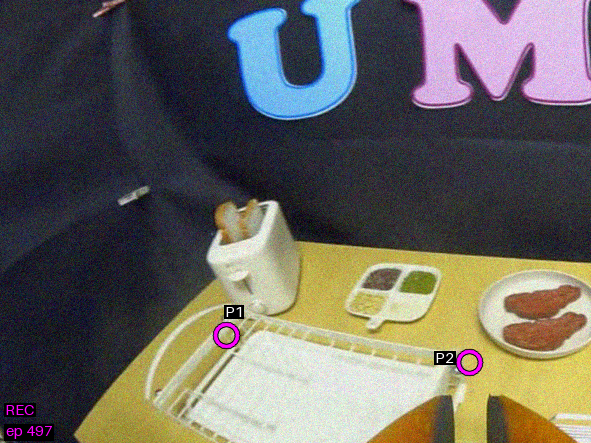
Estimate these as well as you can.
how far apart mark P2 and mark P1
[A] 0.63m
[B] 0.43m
B
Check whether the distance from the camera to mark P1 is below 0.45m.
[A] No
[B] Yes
A
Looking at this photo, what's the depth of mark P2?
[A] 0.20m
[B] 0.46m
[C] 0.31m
B
